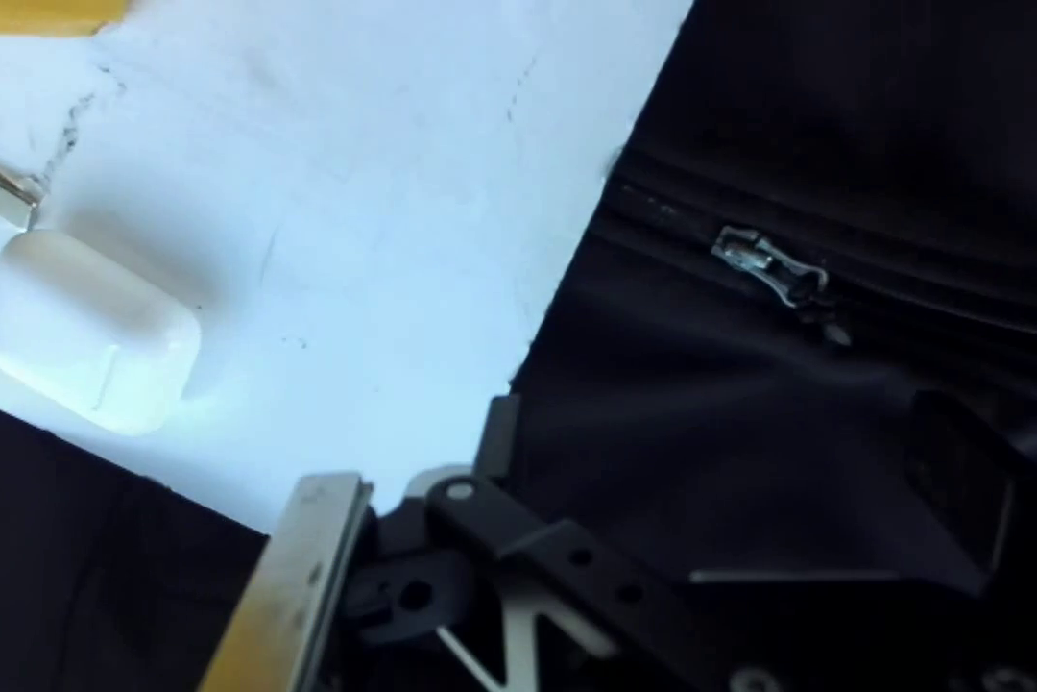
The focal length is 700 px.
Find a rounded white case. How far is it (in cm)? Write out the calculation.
Pixel: (95, 331)
Endpoints: (47, 397), (123, 267)
Apparent size = sqrt((123 - 47)^2 + (397 - 267)^2) = 151 px
True size: about 3.9 cm
Depth = focal length * true size / apparent size = 700 * 3.9 / 151 = 18.1 cm
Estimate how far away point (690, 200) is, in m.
0.171
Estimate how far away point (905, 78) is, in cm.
15.6
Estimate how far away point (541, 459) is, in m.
0.204
